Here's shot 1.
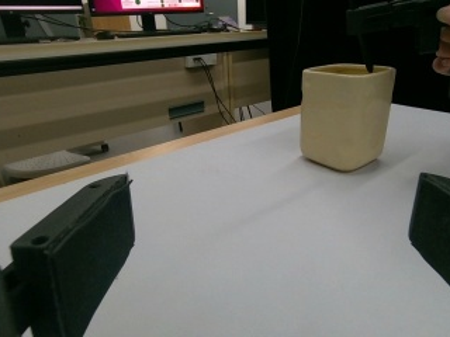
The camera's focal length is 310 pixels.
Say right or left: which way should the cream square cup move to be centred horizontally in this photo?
left
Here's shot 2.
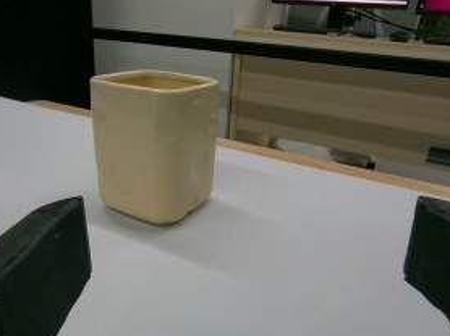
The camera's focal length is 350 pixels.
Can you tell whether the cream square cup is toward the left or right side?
left
